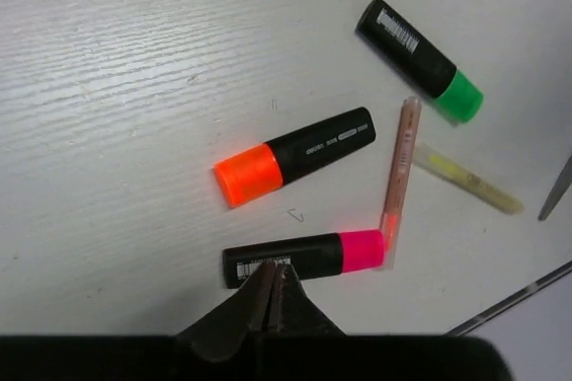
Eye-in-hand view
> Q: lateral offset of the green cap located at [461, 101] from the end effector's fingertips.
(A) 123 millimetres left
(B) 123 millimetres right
B
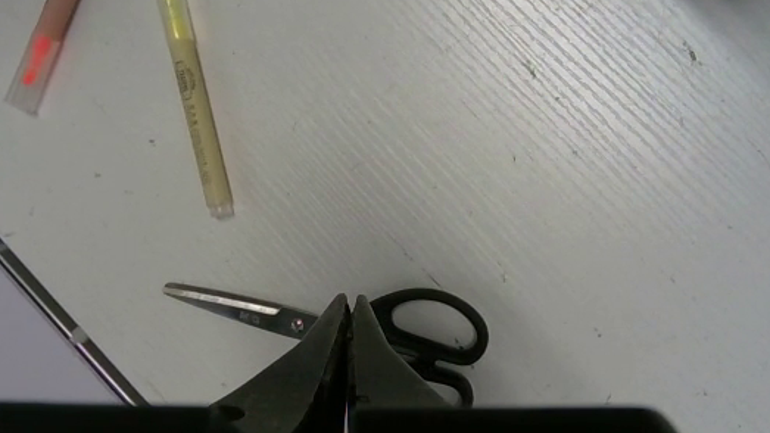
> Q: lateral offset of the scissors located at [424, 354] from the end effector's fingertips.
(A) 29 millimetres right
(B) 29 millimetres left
A
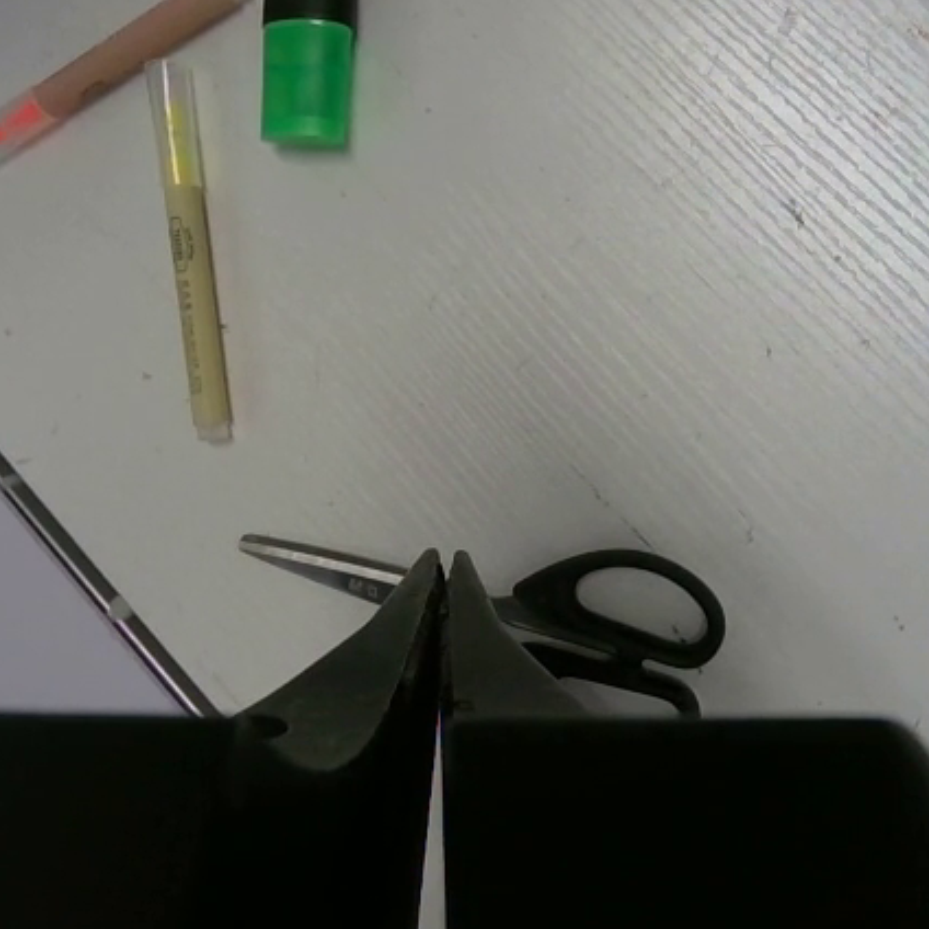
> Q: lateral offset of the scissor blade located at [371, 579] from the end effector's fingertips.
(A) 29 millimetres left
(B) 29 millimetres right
A
